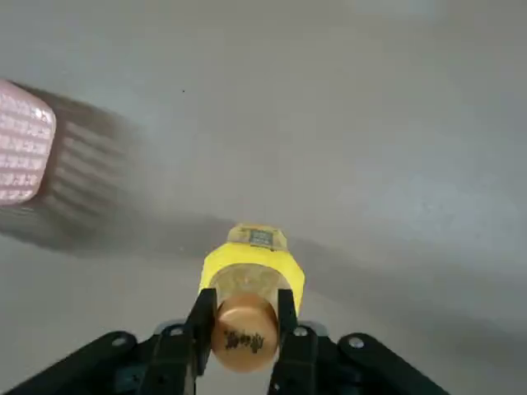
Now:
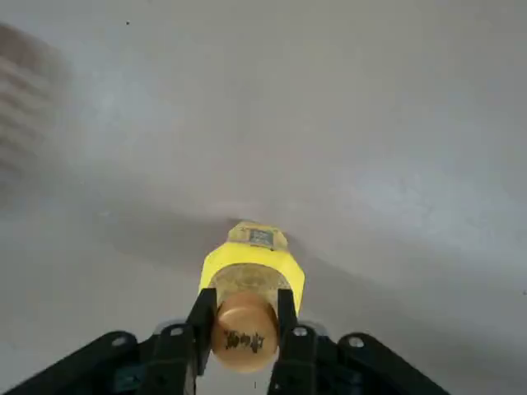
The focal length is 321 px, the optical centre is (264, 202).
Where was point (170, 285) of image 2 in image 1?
hidden
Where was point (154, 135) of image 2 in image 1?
[214, 179]
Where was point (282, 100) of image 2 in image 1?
[315, 140]
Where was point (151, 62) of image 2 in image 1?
[206, 120]
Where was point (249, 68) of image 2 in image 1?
[286, 117]
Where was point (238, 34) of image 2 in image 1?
[274, 90]
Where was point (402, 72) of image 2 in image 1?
[412, 107]
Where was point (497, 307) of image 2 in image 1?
[514, 294]
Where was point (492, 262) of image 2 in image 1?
[505, 257]
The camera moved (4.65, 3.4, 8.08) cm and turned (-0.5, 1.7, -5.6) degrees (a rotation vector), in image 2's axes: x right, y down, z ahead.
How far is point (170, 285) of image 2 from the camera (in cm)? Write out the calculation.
In image 1: hidden, so can't triangulate
Depth ≈ 37.4 cm
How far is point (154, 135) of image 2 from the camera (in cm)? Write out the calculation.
In image 1: (214, 179)
Lens distortion: small
Without the rotation = (214, 179) rotated by (0.5, -1.7, 5.6) degrees = (207, 171)
Shift in x = 207 - 154 = 53 px
Pixels from centre = 207 - 264 = -57 px
Depth = (focal length × move right - pixels from centre × move ahead) / shift = (321 × 4.65 - (-57) × 8.08) / 53 = (1492.65 - (-460.56)) / 53 = 1953.21 / 53 = 36.9 cm
